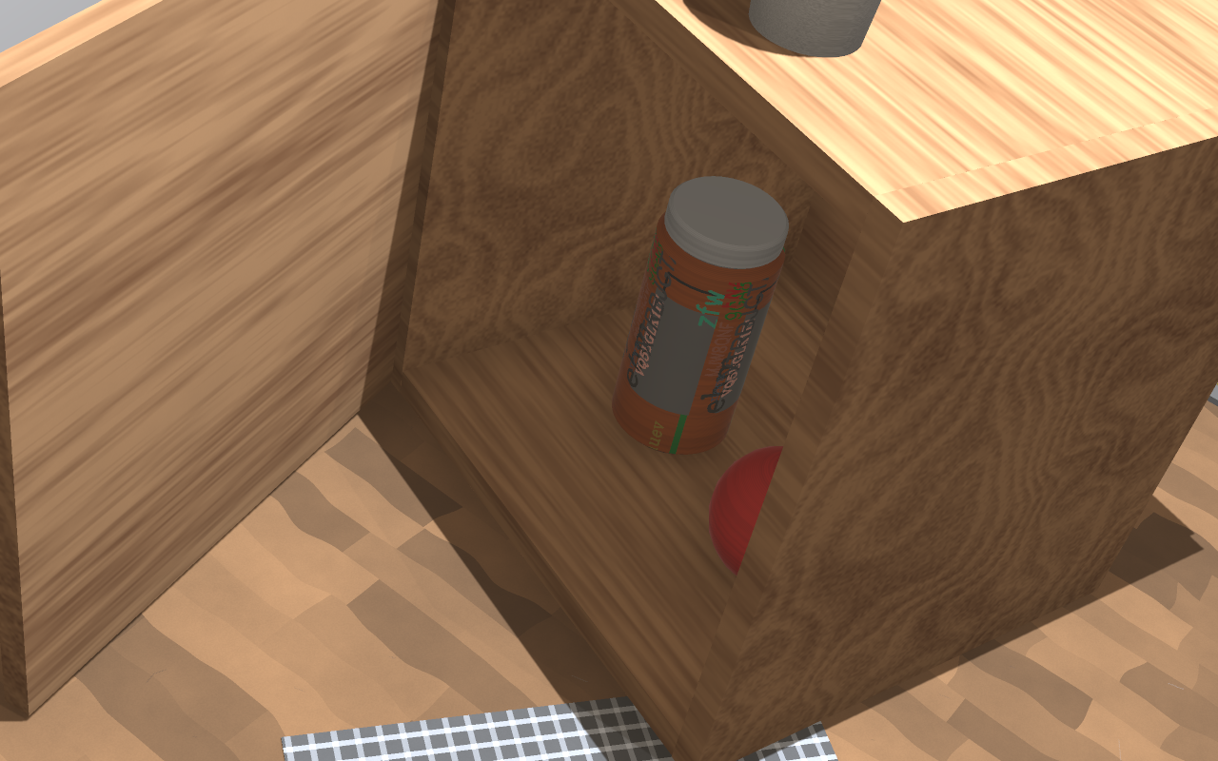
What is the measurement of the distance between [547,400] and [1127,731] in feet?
1.184

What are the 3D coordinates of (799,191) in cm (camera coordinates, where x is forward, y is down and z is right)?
(105.0, -11.9, 12.1)

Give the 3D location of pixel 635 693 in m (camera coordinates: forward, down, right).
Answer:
(0.818, 0.154, 0.013)

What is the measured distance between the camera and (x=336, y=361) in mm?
876

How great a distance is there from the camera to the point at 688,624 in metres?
0.846

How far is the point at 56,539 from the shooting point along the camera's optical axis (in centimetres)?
70.0

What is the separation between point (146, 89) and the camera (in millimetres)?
610

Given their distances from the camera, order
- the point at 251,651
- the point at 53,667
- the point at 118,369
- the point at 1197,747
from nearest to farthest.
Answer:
1. the point at 118,369
2. the point at 53,667
3. the point at 251,651
4. the point at 1197,747

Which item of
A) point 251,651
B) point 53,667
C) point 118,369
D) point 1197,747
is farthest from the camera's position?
point 1197,747

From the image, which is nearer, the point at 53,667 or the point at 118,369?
the point at 118,369

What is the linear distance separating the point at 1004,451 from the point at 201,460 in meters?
0.373

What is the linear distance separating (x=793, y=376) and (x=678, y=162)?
0.150m

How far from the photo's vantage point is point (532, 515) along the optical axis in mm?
882

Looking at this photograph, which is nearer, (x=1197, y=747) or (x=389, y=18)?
(x=389, y=18)

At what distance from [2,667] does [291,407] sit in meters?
0.193

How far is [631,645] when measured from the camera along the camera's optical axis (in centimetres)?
82.8

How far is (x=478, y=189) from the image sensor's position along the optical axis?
884 millimetres

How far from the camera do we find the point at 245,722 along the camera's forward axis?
0.772m

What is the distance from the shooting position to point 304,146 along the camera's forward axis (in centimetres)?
73.8

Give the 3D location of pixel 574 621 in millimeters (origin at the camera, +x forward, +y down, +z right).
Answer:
(851, 124, -18)

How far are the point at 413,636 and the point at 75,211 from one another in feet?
1.011

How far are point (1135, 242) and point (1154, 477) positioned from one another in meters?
0.232

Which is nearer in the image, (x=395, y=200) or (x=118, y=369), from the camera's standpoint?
(x=118, y=369)
